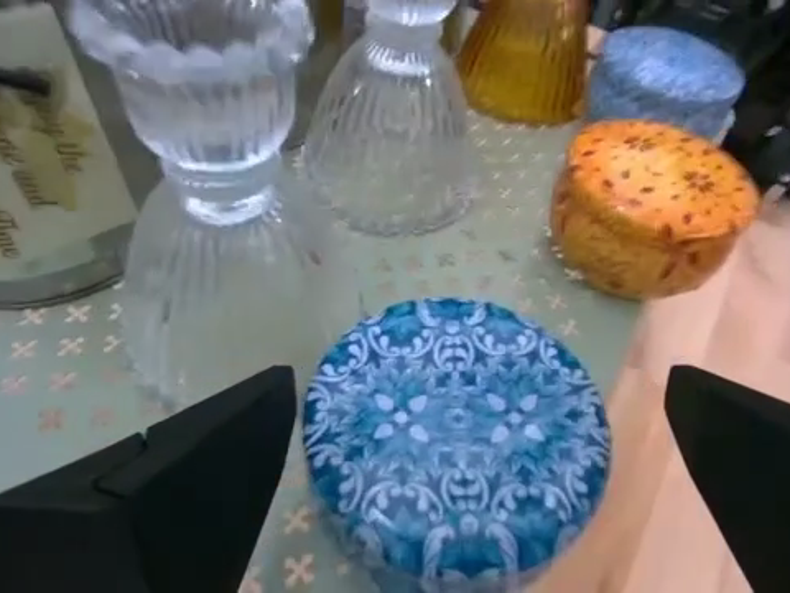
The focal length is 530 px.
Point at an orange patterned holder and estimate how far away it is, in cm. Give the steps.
Pixel: (654, 208)
Opposite edges: (560, 177), (731, 246)
Size in the image = sqrt((731 - 560)^2 + (246 - 177)^2) = 184 px
Actual size ≈ 5.9 cm
Depth = focal length * actual size / size in the image = 530 * 5.9 / 184 = 17.0 cm
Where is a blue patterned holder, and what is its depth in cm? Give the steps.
Pixel: (460, 452)
Opposite edges: (307, 448), (609, 442)
Size in the image = sqrt((609 - 307)^2 + (448 - 442)^2) = 302 px
Actual size ≈ 6.6 cm
Depth = focal length * actual size / size in the image = 530 * 6.6 / 302 = 11.6 cm
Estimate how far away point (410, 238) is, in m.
0.196
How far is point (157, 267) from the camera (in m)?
0.122
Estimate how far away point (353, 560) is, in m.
0.130
